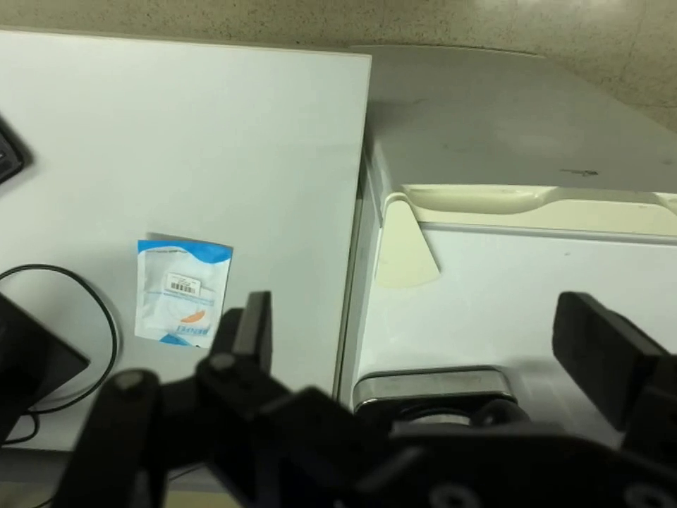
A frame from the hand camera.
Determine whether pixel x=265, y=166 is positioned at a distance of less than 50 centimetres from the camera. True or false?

false

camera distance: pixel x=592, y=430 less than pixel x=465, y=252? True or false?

false

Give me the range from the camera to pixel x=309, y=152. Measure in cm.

The camera is separated from pixel x=309, y=152 by 68.9 centimetres.

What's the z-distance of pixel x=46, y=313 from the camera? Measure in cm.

The depth at pixel x=46, y=313 is 82.5 centimetres.

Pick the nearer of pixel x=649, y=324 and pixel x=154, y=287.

In this photo, of pixel x=649, y=324 and pixel x=154, y=287, the one closer to the camera is pixel x=649, y=324.

